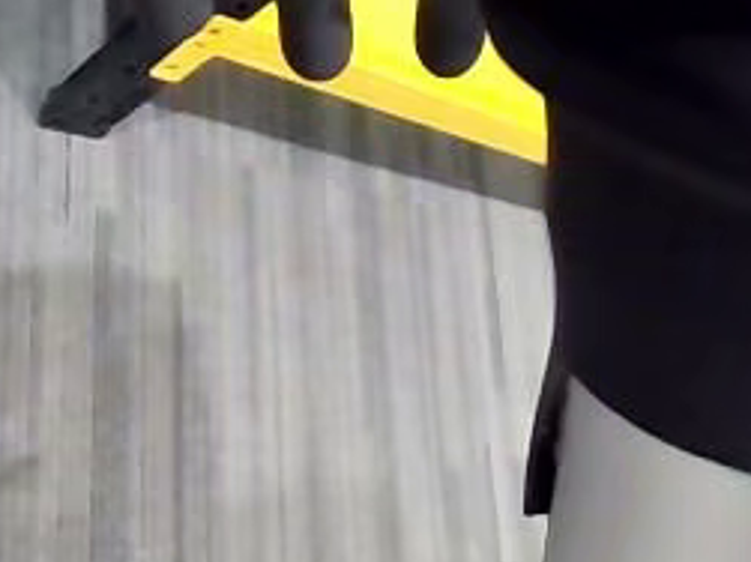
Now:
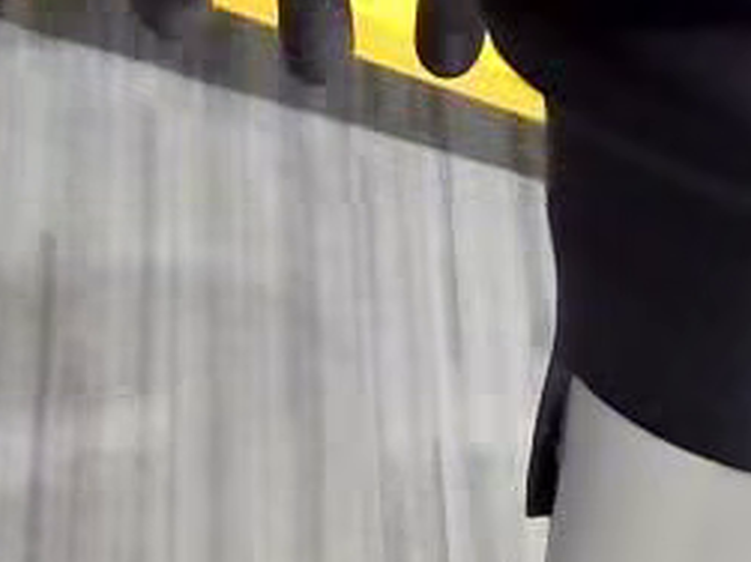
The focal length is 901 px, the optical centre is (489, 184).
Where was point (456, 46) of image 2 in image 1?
on the gripper
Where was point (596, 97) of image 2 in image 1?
on the gripper
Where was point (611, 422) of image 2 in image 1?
on the gripper
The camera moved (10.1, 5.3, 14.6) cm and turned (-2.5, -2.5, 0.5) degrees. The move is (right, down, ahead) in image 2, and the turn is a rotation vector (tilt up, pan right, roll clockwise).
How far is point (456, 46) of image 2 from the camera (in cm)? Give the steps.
In image 1: it moves with the camera, so can't triangulate
Depth ≈ 17.5 cm
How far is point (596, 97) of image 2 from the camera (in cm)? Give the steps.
In image 1: it moves with the camera, so can't triangulate
Depth ≈ 6.4 cm
